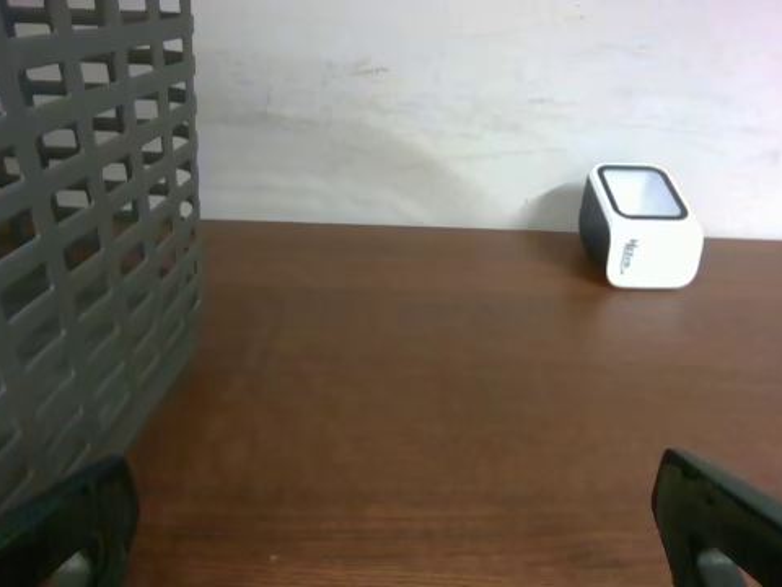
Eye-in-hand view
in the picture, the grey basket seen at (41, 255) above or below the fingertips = above
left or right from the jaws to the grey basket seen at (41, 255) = left
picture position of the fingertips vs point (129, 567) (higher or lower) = higher
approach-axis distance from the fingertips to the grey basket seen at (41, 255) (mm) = 117
